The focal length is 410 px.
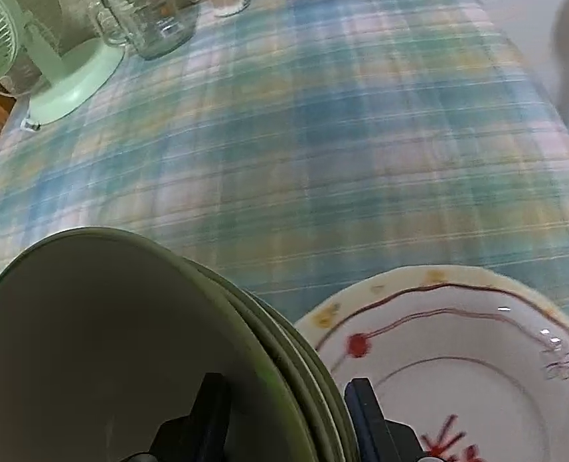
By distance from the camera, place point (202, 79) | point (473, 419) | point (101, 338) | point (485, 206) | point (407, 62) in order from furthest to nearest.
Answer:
point (202, 79), point (407, 62), point (485, 206), point (473, 419), point (101, 338)

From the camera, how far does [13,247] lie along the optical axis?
0.390 meters

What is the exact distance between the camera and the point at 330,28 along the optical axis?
1.372ft

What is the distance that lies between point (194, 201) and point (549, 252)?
278mm

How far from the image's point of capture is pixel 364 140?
0.324m

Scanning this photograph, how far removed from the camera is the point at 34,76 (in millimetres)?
612

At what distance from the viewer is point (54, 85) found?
1.662 ft

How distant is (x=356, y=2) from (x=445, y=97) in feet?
0.659

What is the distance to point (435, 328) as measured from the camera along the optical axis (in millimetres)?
198

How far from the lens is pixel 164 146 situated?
385 millimetres

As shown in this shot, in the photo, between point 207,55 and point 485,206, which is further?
point 207,55

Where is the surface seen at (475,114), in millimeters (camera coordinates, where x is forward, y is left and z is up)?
(310, -159, 103)

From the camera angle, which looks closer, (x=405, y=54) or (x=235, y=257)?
(x=235, y=257)

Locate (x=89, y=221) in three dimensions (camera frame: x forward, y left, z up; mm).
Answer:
(366, 189, 14)

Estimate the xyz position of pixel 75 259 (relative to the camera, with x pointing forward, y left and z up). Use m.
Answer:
(0.101, 0.057, -0.006)

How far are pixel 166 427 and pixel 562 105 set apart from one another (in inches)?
37.05

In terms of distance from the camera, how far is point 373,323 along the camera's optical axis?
20.0 centimetres

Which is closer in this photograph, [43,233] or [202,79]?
[43,233]

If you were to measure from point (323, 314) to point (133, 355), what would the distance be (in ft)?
0.387

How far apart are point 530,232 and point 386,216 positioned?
106mm

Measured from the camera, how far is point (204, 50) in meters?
0.459

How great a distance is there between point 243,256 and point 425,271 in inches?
5.39

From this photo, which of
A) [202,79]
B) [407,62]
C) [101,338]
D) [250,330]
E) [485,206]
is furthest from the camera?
[202,79]
